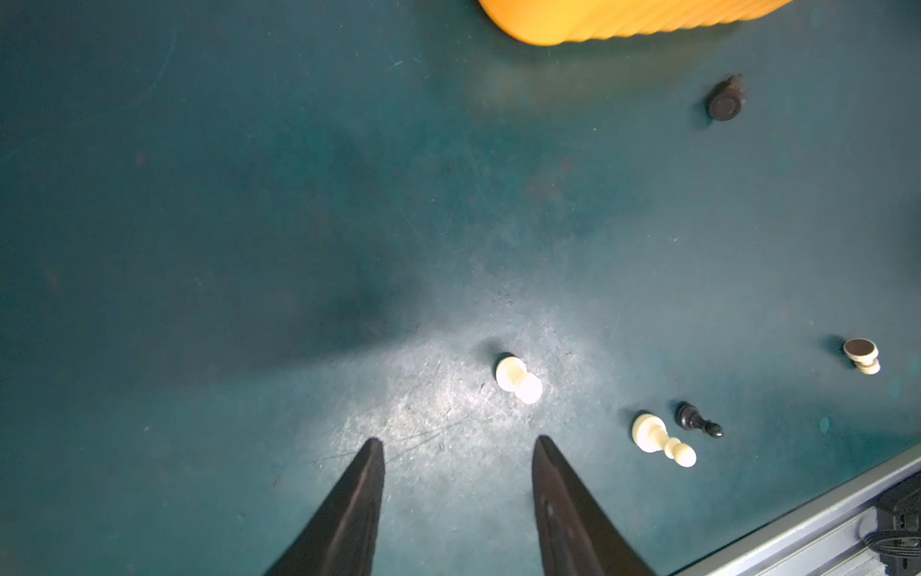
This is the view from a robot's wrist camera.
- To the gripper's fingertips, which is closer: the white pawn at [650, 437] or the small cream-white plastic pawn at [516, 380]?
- The small cream-white plastic pawn
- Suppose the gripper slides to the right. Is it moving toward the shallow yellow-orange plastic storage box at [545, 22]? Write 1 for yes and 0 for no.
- 1
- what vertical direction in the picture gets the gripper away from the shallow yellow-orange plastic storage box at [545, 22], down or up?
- Down
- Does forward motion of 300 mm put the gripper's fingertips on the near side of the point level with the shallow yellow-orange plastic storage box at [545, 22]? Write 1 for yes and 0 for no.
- 0
